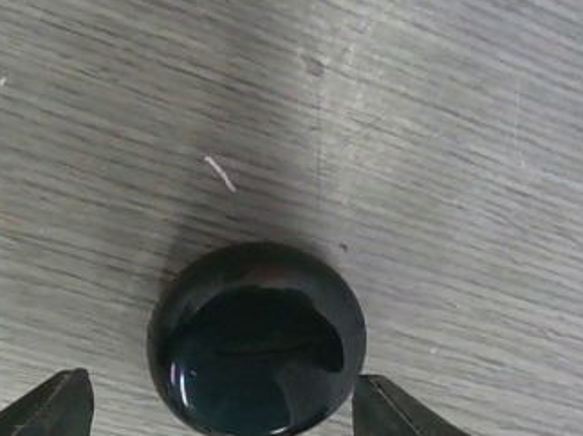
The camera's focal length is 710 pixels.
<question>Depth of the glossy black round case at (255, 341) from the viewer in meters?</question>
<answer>The camera's distance to the glossy black round case at (255, 341) comes out to 0.15 meters.</answer>
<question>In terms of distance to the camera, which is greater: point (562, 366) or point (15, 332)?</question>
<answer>Depth comparison of point (562, 366) and point (15, 332): the farther is point (562, 366).</answer>
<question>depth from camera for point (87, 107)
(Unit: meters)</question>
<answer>Point (87, 107) is at a depth of 0.14 meters.</answer>
